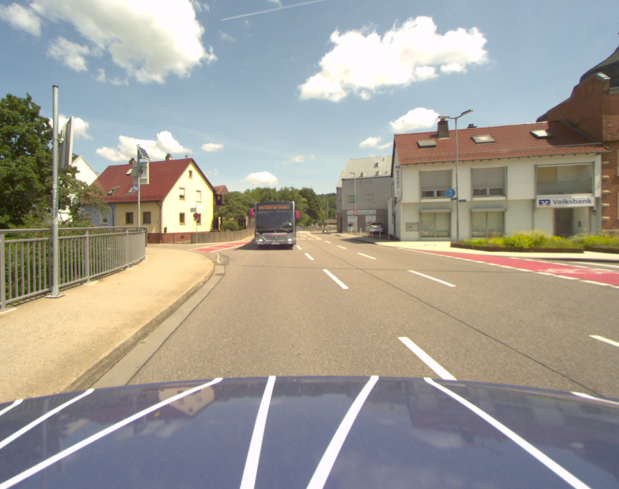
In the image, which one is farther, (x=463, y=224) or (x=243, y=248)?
(x=463, y=224)

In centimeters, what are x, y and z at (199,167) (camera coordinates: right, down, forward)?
(-1286, -894, 3326)

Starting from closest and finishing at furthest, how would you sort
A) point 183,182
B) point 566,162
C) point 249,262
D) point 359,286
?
point 359,286 → point 249,262 → point 566,162 → point 183,182

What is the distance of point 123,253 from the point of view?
8385mm

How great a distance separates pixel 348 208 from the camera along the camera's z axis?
48280 mm

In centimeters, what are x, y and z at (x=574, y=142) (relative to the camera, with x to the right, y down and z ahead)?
(1805, -711, 2309)

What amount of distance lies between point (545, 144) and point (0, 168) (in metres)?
36.6

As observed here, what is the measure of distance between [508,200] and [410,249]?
8992 millimetres

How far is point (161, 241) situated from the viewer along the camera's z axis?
93.2 feet

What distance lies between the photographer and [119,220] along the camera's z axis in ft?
97.2

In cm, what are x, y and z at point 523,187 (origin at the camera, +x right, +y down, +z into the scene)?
(1467, -407, 2302)

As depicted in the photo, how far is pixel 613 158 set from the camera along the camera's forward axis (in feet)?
72.6

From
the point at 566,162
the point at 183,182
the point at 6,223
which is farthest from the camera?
the point at 183,182

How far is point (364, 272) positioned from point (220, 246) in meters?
15.7

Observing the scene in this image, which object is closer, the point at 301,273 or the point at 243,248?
the point at 301,273

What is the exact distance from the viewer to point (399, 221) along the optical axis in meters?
26.8

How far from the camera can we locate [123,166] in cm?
3429

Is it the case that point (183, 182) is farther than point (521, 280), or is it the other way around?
point (183, 182)

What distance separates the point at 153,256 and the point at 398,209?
20.7 metres

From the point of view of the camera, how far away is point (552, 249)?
15.3 meters

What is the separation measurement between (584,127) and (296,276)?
1013 inches

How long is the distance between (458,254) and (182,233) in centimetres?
2578

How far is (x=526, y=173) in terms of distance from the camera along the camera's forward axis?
75.2ft
